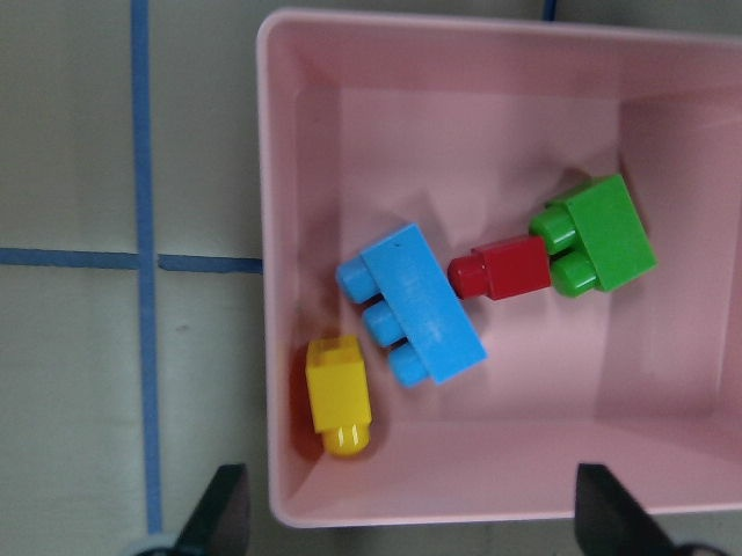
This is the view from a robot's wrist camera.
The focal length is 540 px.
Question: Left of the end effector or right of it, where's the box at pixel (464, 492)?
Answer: right

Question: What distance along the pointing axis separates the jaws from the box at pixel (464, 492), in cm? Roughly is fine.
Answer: 12 cm

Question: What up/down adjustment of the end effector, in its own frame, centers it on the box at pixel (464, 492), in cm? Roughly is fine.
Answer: 7 cm down

